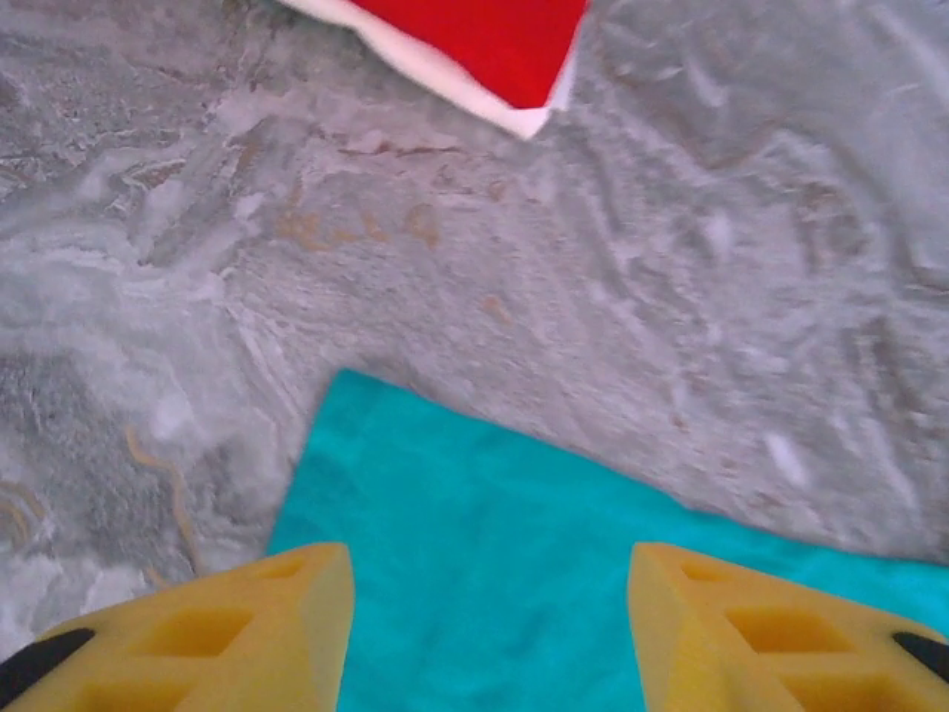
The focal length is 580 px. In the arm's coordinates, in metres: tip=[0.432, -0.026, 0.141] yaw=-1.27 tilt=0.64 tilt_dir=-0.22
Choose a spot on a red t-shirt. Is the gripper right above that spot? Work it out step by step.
Red t-shirt: at (484, 37)
Spot straight below the gripper: (370, 487)
Offset right in the picture ≈ 0.021 m
Offset up in the picture ≈ 0.136 m
Picture right, in the arm's axes = (cos(yaw), sin(yaw)) = (cos(-1.27), sin(-1.27)) = (0.296, -0.955)
Picture up, in the arm's axes = (-sin(yaw), cos(yaw)) = (0.955, 0.296)
Move = offset right * picture right + offset up * picture up = 0.021 * (0.296, -0.955) + 0.136 * (0.955, 0.296) = (0.136, 0.020) m
Target = tip + move = (0.432, -0.026) + (0.136, 0.020) = (0.568, -0.006) m
Distance to move = sqrt(0.136^2 + 0.020^2) = 0.137 m
Lined up (within 0.02 m)? 0.137 >= 0.02, so no
